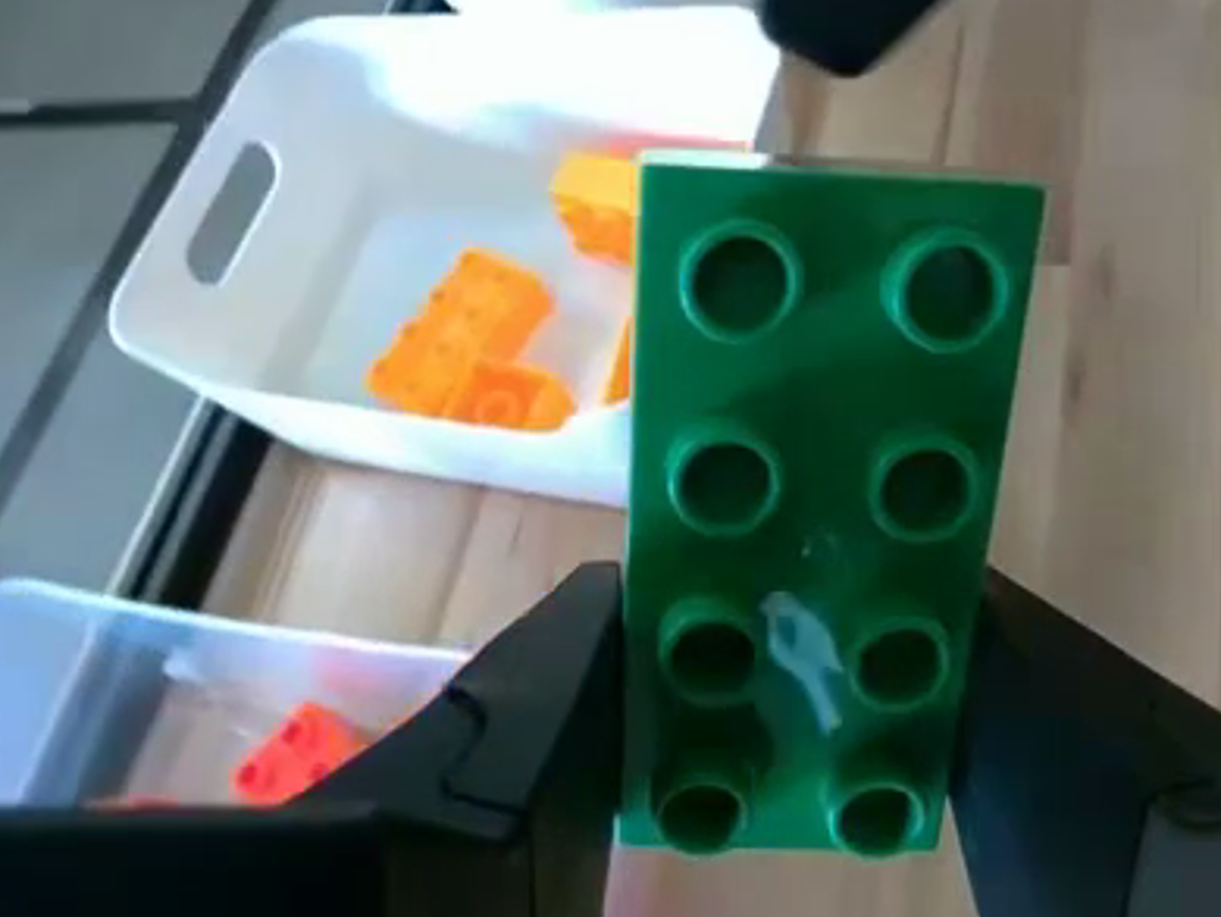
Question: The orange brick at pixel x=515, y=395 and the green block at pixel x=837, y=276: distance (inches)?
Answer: Approximately 10.0 inches.

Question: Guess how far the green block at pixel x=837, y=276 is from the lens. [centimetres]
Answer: I'd say 7.9 centimetres.

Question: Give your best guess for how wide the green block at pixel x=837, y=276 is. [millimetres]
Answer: 30 millimetres, roughly.

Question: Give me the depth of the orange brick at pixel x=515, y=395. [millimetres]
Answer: Roughly 323 millimetres from the viewpoint.

